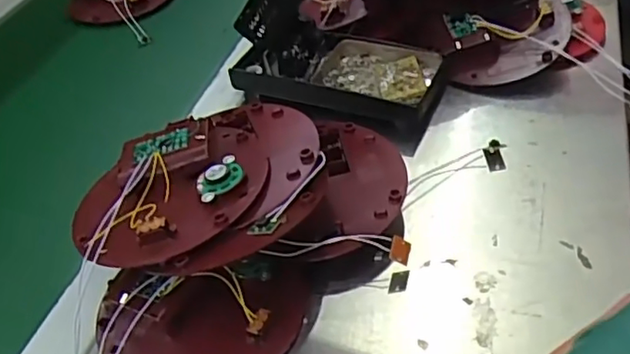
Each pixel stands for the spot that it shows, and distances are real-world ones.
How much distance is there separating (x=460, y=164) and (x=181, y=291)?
0.712 ft

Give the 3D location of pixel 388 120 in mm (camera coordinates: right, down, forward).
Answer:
(56, -43, 471)

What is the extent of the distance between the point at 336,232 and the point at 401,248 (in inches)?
1.58

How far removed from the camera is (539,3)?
51.4 centimetres

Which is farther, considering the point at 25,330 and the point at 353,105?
the point at 25,330

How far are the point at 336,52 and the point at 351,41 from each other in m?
0.02

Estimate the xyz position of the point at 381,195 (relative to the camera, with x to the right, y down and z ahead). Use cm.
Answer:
(4.2, 1.2, 38.9)

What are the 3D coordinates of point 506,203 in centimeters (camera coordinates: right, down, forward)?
(12.7, 1.8, 40.8)

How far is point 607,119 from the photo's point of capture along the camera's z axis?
1.507 ft

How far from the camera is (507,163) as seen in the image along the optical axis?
440mm

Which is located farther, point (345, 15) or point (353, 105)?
point (345, 15)

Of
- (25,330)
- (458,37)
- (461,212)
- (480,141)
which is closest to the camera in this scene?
(461,212)

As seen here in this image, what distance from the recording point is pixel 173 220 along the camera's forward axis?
33.9cm

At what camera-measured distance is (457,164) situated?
17.41 inches

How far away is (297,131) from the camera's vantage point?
0.39m

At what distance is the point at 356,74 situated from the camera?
510 millimetres

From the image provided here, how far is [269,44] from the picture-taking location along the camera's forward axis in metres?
0.51

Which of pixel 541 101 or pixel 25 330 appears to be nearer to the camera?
pixel 541 101

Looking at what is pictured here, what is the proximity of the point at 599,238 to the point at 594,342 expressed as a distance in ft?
0.61

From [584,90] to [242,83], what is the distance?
0.28m

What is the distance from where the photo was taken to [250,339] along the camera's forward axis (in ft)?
1.11

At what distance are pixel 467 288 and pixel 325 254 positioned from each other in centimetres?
8.6

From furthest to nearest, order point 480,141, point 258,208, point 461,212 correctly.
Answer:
point 480,141
point 461,212
point 258,208
